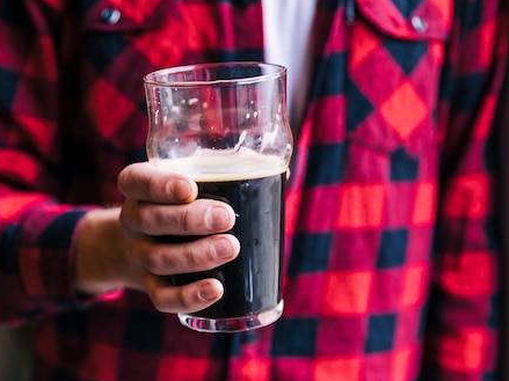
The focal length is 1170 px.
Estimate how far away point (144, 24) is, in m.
0.850
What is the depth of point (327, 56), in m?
0.839
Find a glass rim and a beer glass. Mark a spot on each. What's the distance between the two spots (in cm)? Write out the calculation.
Glass rim: pixel (217, 81), depth ≈ 64.3 cm
Beer glass: pixel (230, 171), depth ≈ 64.8 cm
Gap across the image ≈ 5.0 cm
Depth gap = 64.8 - 64.3 = 0.5 cm
Straight-line distance = sqrt(gap across the image^2 + depth gap^2) = sqrt(5.0^2 + 0.5^2) = 5.0 cm
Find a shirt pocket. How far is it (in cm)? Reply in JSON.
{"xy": [125, 43], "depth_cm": 85.5}
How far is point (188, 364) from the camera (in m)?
0.861
